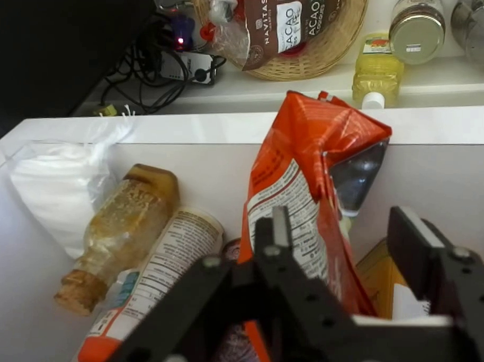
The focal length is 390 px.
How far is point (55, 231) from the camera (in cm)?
34.8
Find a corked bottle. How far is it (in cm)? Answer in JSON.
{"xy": [126, 225], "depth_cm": 27.7}
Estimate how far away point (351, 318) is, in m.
0.090
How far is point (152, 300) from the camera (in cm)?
27.6
